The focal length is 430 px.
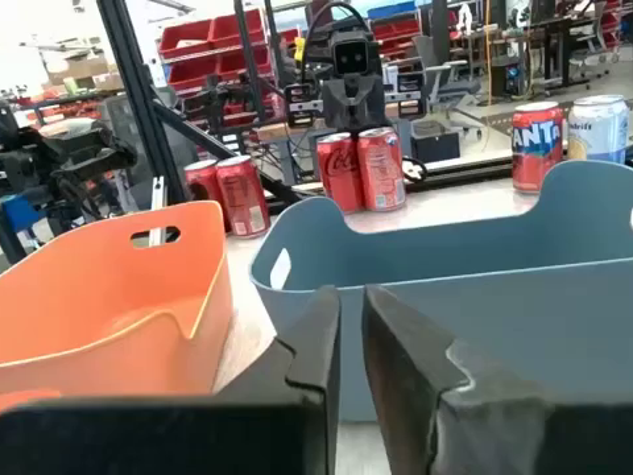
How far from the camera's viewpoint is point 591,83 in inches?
189.20

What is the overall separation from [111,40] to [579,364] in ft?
2.46

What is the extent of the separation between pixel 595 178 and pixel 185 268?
441 mm

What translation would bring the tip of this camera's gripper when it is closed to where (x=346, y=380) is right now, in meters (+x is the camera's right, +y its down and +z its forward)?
(0.010, 0.073, 0.165)

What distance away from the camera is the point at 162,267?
1.741ft

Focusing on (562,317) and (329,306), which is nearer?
(329,306)

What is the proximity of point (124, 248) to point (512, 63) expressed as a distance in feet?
17.34

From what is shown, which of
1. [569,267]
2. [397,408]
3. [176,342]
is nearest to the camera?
[397,408]

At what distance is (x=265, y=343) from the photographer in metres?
0.42

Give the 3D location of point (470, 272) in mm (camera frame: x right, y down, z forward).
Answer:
(144, 33, 403)

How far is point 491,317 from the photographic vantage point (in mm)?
238

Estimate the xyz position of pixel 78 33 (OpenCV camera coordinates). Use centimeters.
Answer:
(-258.6, -221.3, 458.9)

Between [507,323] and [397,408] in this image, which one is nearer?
[397,408]

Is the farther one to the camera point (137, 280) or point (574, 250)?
point (137, 280)

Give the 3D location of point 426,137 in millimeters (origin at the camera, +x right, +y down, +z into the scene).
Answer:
(702, -637, 2748)

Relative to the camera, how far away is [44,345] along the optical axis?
414 mm

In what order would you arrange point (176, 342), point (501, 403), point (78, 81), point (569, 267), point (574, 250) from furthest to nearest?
point (78, 81) → point (574, 250) → point (176, 342) → point (569, 267) → point (501, 403)

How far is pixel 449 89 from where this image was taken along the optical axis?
4.82 meters

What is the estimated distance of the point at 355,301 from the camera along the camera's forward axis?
24.0cm

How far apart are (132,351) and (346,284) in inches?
8.26

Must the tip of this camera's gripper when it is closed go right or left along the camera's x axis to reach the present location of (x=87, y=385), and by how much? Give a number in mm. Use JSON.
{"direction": "left", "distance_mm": 151}

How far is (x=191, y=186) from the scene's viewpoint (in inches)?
27.03

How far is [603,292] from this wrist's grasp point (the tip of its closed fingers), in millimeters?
181

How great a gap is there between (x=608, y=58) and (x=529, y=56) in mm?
1022

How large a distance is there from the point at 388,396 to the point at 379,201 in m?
0.60

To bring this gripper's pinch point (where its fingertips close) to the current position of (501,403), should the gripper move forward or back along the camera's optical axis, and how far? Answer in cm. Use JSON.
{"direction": "back", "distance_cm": 6.4}

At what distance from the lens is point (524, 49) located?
4.72 meters
